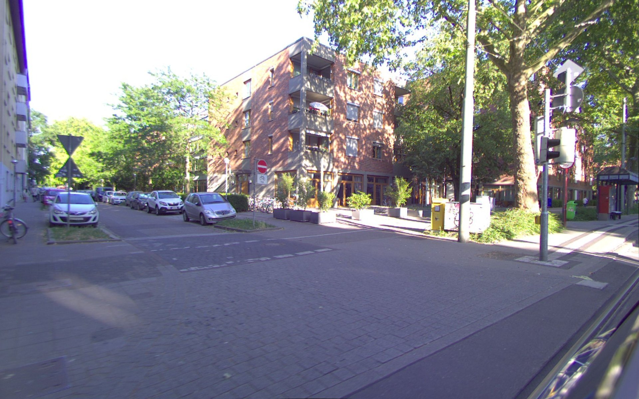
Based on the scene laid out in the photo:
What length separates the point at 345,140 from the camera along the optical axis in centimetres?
2989

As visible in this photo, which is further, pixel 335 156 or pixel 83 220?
pixel 335 156

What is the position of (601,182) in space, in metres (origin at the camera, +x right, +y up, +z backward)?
(16.22, 0.73, -18.71)

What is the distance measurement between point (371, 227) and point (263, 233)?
4.95 metres

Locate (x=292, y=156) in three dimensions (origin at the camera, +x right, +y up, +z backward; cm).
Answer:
(-191, 314, -2762)

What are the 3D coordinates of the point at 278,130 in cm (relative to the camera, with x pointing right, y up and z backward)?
(-328, 556, -2928)

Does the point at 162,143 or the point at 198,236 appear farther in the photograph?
the point at 162,143

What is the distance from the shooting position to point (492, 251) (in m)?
8.59

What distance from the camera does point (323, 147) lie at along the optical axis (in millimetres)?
30271

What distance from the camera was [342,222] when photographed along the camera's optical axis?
1649cm

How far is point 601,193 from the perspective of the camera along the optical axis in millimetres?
18673

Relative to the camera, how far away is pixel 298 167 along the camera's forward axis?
26965mm

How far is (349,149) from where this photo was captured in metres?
30.4

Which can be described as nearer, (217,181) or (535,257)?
(535,257)

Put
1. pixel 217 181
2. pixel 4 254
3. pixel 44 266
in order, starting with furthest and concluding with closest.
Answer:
pixel 217 181 > pixel 4 254 > pixel 44 266

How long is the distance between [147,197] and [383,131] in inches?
874

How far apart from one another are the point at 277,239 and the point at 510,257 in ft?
21.4

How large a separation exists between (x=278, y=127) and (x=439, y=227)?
19.7m

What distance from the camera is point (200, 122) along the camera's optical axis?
3038 centimetres

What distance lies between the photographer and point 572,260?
24.9 feet

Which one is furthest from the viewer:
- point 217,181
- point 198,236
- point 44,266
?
point 217,181

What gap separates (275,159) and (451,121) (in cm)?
1623

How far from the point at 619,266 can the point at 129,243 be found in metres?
12.1
